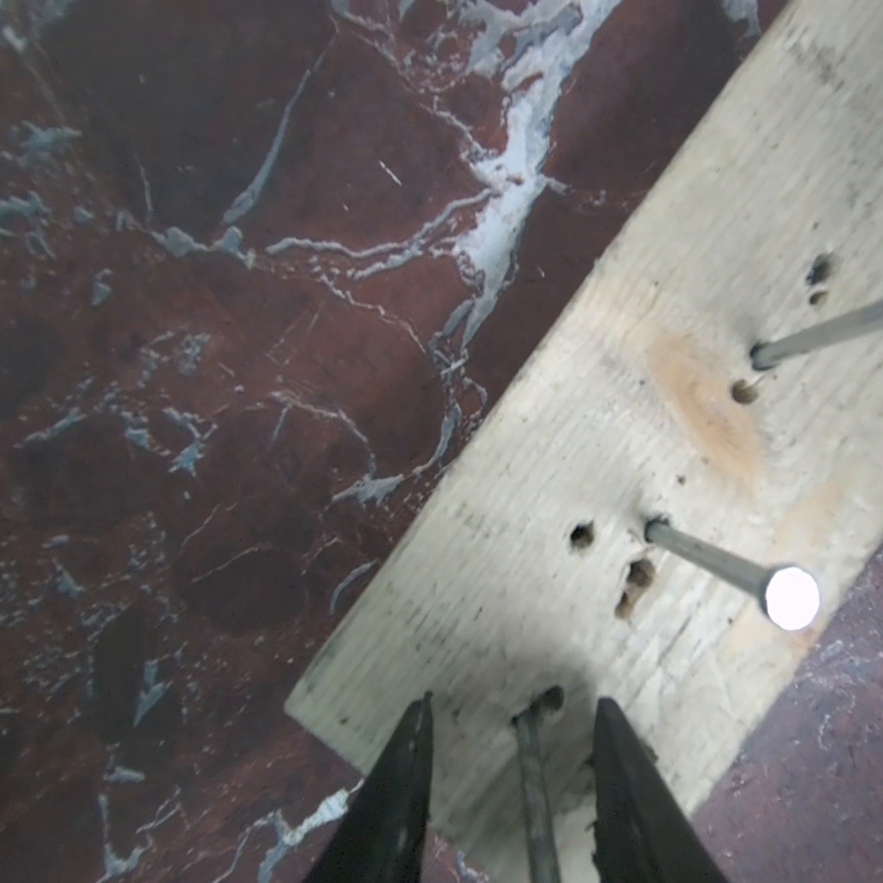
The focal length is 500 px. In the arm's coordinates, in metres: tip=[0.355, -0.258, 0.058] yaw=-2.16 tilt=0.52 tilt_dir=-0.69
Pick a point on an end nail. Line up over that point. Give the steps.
End nail: at (534, 771)
Spot straight below the gripper: (512, 713)
Gap right in the picture ≈ 0.004 m
Gap up in the picture ≈ -0.004 m
Picture right, in the arm's axes = (cos(yaw), sin(yaw)) = (cos(-2.16), sin(-2.16)) = (-0.556, -0.831)
Picture up, in the arm's axes = (-sin(yaw), cos(yaw)) = (0.831, -0.556)
Move = gap right × picture right + gap up × picture up = 0.004 × (-0.556, -0.831) + (-0.004) × (0.831, -0.556) = (-0.006, -0.001) m
Target = tip + move = (0.355, -0.258) + (-0.006, -0.001) = (0.349, -0.259) m
Distance to move = √((-0.006)² + (-0.001)²) = 0.006 m
Lined up to begin with (within 0.02 m)? 0.006 < 0.02, so yes
